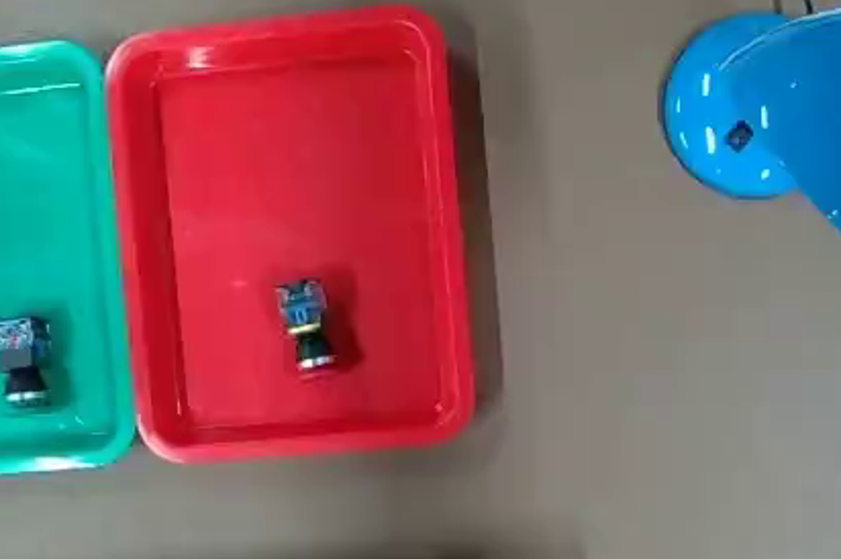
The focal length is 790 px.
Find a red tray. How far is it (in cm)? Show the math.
Location: (282, 147)
Endpoints: (272, 20), (308, 451)
Size in the image = √((308 - 272)² + (451 - 20)²) = 433 px
True size ≈ 32.7 cm
Depth = focal length × true size / size in the image = 790 × 32.7 / 433 = 59.7 cm
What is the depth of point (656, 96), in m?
0.611
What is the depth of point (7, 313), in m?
0.644
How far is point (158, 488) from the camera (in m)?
0.643
